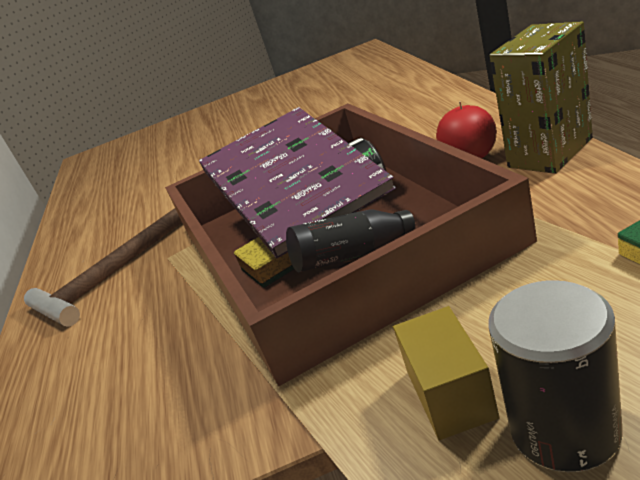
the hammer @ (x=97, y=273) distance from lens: 827 millimetres
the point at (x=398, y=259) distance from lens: 558 millimetres
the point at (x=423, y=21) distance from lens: 3715 millimetres
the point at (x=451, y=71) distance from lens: 3823 millimetres
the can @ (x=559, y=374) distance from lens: 354 millimetres
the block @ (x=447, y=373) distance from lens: 436 millimetres
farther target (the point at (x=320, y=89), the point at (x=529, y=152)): the point at (x=320, y=89)
